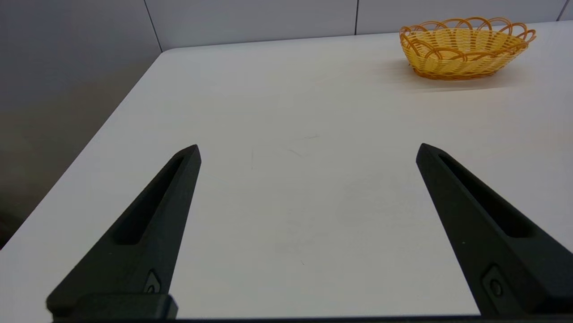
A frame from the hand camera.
how far away is the spot at pixel (19, 189) from the camera in this shot
Use cm. Round it. Say it as you would aloud.
eighty-seven centimetres
distance camera the spot at pixel (459, 44)
Use cm. Round it. Say it as you would aloud.
forty-five centimetres
Tell me how far into the scene the spot at pixel (157, 150) sits, measured from the camera. Use cm. Round it. Say it as you would aloud.
thirty-three centimetres
Find the distance between the spot at pixel (505, 82) and the camera. Use cm. Round it. Say it as you would aloud.
forty centimetres
Which is nearer in depth, the spot at pixel (288, 43) or the spot at pixel (459, 35)?
the spot at pixel (459, 35)
how far apart the spot at pixel (288, 43) and the spot at pixel (505, 82)
Use cm. Round it. Say it as you would aloud.
thirty-seven centimetres
